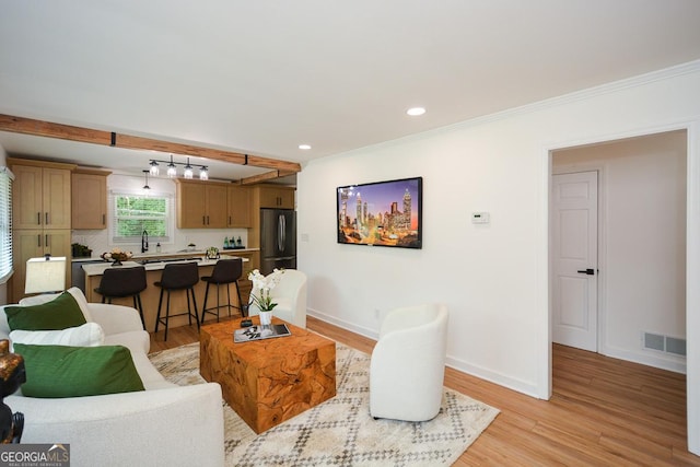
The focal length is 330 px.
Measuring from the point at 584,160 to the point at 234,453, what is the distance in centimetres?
436

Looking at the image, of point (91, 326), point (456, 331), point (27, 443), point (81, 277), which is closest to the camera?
point (27, 443)

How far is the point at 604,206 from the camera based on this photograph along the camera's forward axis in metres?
3.58

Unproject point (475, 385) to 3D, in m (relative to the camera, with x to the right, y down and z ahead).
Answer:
(1.13, 1.37, 2.94)

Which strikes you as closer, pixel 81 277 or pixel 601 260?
pixel 601 260

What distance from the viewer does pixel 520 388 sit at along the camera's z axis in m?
2.81

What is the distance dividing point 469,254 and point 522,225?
1.82 ft

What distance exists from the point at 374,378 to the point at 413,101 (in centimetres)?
216

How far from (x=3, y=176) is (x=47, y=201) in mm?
784

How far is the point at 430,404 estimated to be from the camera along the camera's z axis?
2295mm

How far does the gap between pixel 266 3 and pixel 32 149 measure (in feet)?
15.3

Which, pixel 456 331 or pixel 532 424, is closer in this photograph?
pixel 532 424

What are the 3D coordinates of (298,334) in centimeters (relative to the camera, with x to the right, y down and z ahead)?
(-45, 88, 285)

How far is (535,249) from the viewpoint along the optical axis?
8.89 ft

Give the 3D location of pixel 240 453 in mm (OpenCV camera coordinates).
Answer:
(-682, 1365, 2021)

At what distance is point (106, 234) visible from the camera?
5.65 metres

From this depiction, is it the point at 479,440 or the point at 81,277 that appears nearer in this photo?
the point at 479,440

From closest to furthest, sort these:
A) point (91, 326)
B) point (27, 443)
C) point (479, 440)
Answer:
point (27, 443) → point (91, 326) → point (479, 440)

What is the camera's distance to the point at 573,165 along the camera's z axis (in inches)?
148

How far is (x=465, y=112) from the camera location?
9.43ft

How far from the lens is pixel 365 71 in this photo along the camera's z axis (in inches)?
83.4

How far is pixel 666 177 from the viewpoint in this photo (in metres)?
3.16

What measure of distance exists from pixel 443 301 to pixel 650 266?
208 centimetres
